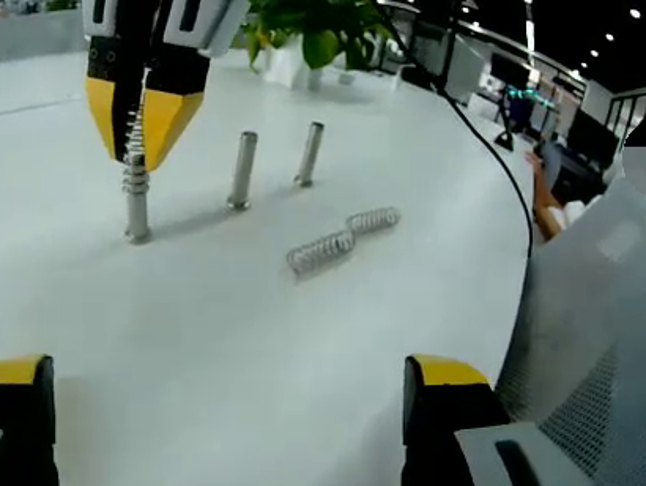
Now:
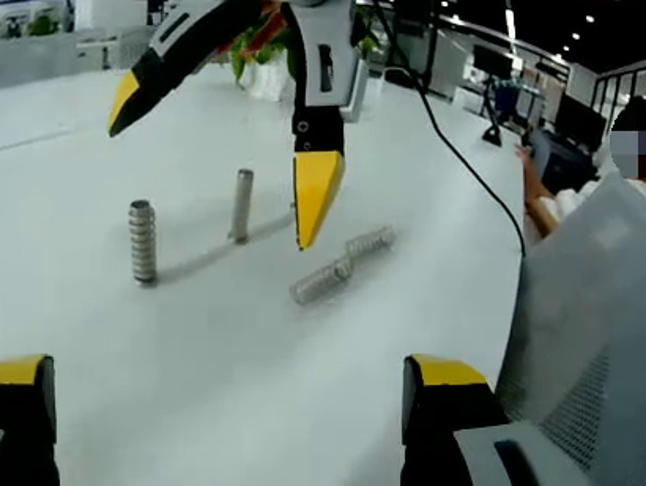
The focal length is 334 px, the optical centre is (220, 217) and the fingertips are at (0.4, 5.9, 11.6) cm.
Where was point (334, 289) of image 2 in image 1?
[334, 262]
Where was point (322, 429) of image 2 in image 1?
[315, 407]
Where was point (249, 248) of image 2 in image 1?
[248, 214]
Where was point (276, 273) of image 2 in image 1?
[273, 241]
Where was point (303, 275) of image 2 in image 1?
[301, 243]
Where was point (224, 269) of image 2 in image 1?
[221, 233]
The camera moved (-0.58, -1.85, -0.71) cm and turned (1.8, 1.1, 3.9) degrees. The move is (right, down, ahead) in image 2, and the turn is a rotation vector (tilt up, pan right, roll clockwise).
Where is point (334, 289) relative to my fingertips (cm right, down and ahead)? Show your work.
In image 1: (334, 262)
Lens distortion: too large to triangulate
Estimated depth ≈ 22.7 cm
Right of the camera ≈ 8.2 cm
Down from the camera ≈ 5.2 cm
From the fingertips = (right, down, depth) - fingertips = (8.2, 5.2, 22.7) - (0.4, 5.9, 11.6) = (7.8, -0.7, 11.1) cm
Between the fingers? no
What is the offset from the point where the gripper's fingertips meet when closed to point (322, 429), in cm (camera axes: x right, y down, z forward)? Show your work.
In image 1: (315, 407)
Lens distortion: too large to triangulate
Estimated depth ≈ 13.7 cm
Right of the camera ≈ 5.1 cm
Down from the camera ≈ 10.6 cm
From the fingertips = (right, down, depth) - fingertips = (5.1, 10.6, 13.7) - (0.4, 5.9, 11.6) = (4.7, 4.7, 2.1) cm
Between the fingers? no
